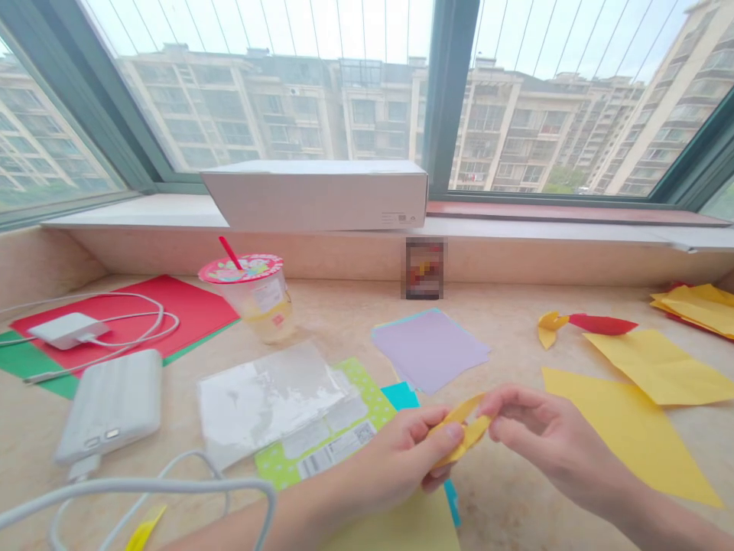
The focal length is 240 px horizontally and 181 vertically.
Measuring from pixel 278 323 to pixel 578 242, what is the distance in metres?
0.62

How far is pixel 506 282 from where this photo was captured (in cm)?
54.5

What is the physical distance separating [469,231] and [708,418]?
0.50m

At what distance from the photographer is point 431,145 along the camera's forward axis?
582 mm

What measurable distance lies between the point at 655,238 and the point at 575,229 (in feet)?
0.55

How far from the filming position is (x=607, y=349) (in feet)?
1.11

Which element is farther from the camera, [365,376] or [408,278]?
[408,278]

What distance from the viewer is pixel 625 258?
445mm

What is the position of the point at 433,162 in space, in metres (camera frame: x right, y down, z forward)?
(0.179, -0.394, 0.603)

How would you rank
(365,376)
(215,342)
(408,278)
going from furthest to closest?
1. (408,278)
2. (215,342)
3. (365,376)

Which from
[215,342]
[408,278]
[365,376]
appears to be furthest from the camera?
[408,278]

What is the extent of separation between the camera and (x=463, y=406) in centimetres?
22.6

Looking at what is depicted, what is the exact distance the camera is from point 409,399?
31.7 cm

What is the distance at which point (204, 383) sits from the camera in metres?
0.37

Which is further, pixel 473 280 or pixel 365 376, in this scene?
pixel 473 280

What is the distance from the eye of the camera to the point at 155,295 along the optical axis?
59.9cm

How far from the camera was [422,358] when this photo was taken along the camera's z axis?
37.2cm

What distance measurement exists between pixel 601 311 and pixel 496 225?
0.33m

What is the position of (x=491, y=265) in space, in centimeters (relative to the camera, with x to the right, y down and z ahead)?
(29.3, -3.2, 51.9)

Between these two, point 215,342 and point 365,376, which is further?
point 215,342

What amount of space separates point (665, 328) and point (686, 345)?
0.155 ft

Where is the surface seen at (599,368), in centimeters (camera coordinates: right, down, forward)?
(35.3, 18.9, 31.0)

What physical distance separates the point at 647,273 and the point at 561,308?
27.7cm
